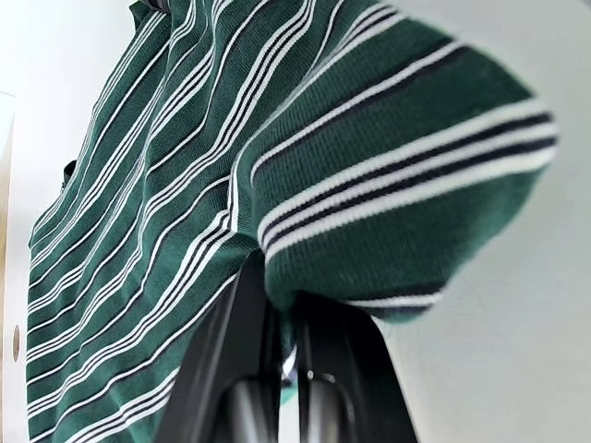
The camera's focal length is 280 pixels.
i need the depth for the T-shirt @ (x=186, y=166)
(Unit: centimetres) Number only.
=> 12.8
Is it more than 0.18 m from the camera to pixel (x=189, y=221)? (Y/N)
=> N.
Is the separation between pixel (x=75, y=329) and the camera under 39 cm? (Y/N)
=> Y.
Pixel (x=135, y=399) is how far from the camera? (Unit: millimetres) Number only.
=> 126
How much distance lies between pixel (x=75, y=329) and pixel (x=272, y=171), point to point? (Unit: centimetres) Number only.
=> 20.2
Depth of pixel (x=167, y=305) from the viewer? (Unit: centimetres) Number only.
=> 12.0
